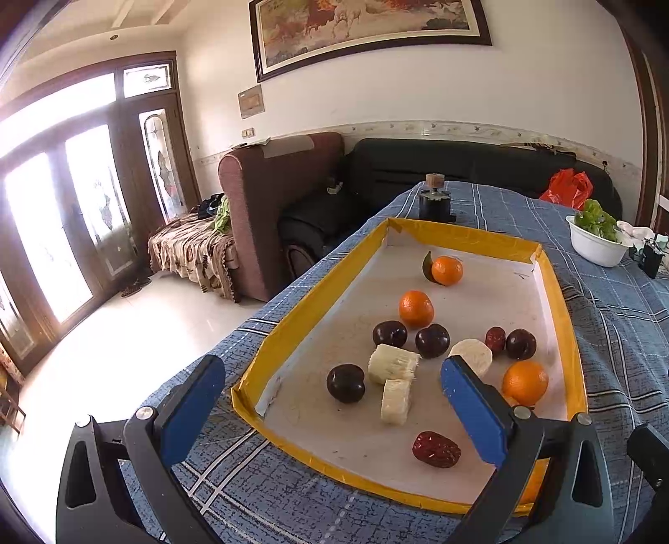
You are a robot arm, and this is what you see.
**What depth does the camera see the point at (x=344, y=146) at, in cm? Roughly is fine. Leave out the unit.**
175

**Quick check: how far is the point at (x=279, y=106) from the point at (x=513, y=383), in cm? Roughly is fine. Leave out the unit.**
237

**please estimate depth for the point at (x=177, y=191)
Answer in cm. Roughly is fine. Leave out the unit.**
251

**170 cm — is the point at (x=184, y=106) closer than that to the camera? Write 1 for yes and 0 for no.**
0

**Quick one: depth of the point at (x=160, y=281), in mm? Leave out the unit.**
2004

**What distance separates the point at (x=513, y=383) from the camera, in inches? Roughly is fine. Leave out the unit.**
5

